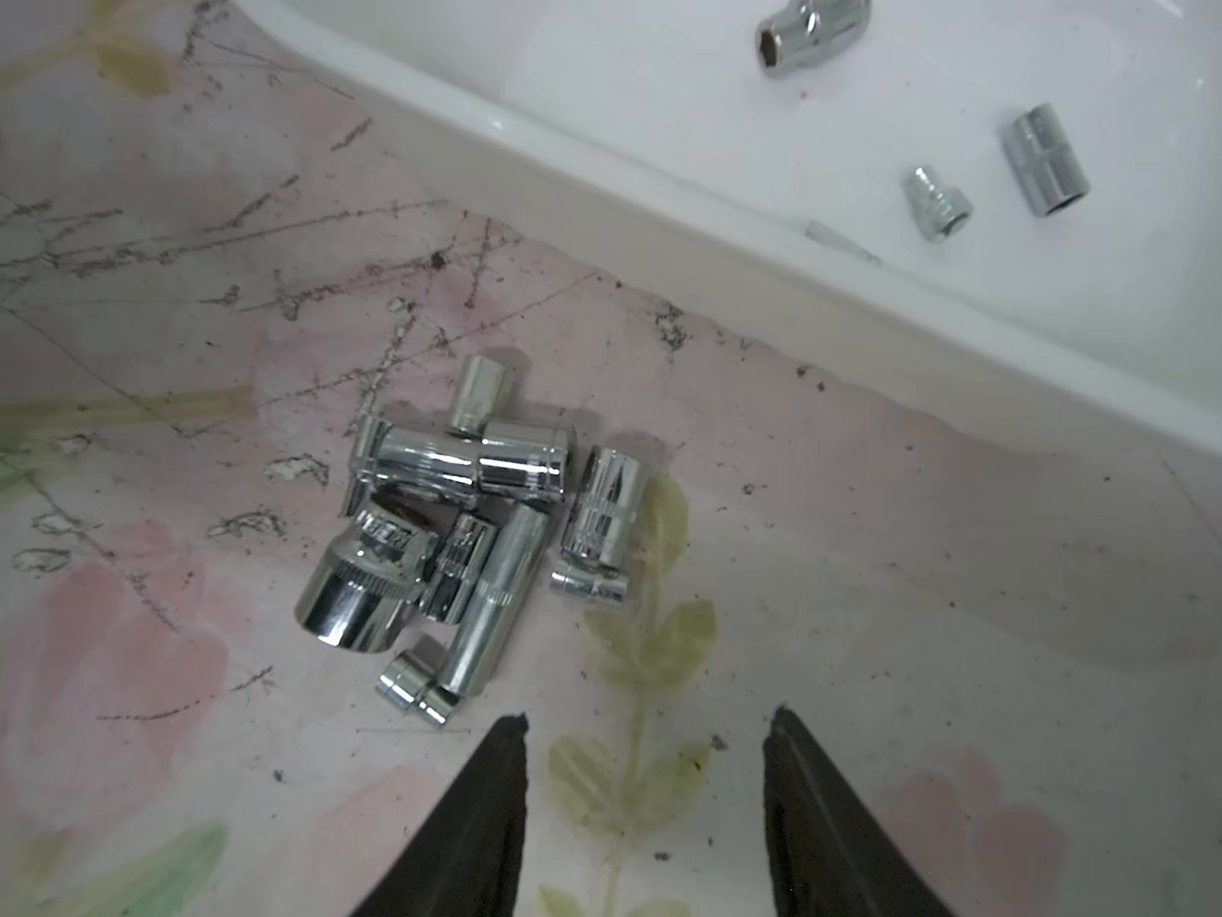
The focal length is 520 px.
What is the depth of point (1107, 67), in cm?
15.3
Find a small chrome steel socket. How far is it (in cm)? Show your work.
Location: (364, 587)
Opposite edges: (323, 551), (413, 603)
Span in the image = sqrt((413 - 323)^2 + (603 - 551)^2) = 104 px
True span ≈ 2.4 cm
Distance = focal length * true span / span in the image = 520 * 2.4 / 104 = 12.0 cm
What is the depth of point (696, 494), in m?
0.143
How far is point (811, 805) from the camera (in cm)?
7.2
